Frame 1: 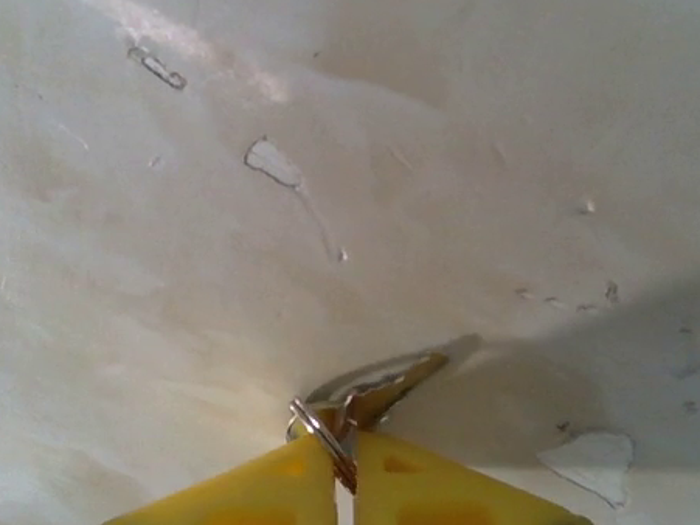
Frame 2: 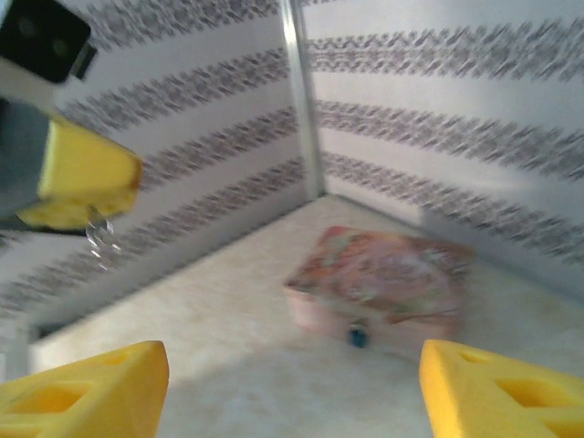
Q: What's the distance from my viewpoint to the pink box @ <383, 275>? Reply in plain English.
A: From the viewpoint of this photo, the pink box @ <383, 275> is 53.2 cm away.
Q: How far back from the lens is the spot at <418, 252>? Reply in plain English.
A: Measured from the camera, the spot at <418, 252> is 56.1 cm away.
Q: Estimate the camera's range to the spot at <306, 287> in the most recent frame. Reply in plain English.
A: The range from the camera to the spot at <306, 287> in the most recent frame is 53.8 cm.
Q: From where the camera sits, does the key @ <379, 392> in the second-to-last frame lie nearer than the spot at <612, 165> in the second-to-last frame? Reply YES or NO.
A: NO
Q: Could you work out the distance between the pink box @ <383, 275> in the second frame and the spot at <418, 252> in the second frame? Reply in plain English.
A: Measured point to point, the pink box @ <383, 275> in the second frame and the spot at <418, 252> in the second frame are 7.5 cm apart.
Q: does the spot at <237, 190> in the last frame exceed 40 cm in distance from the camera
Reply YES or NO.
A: YES
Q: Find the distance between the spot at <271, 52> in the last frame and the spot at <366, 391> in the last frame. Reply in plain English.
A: From the spot at <271, 52> in the last frame to the spot at <366, 391> in the last frame it is 71.6 cm.
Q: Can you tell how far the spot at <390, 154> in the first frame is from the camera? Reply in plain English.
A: The spot at <390, 154> in the first frame lies at roughly 6.8 cm from the camera.
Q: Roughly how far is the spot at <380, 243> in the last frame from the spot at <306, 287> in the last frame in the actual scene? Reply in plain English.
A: The distance of the spot at <380, 243> in the last frame from the spot at <306, 287> in the last frame is about 15.2 cm.
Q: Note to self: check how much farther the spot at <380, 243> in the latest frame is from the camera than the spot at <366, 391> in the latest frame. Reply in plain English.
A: The camera's distance to the spot at <380, 243> in the latest frame is greater than its distance to the spot at <366, 391> in the latest frame by 12.5 cm.
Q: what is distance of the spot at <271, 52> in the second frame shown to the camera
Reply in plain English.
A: From where the picture was taken, the spot at <271, 52> in the second frame shown is about 81.6 cm away.
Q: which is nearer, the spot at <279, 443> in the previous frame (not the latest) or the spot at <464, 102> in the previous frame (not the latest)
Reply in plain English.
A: Of the spot at <279, 443> in the previous frame (not the latest) and the spot at <464, 102> in the previous frame (not the latest), the camera is closer to the spot at <464, 102> in the previous frame (not the latest).
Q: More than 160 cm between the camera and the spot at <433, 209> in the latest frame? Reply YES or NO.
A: NO
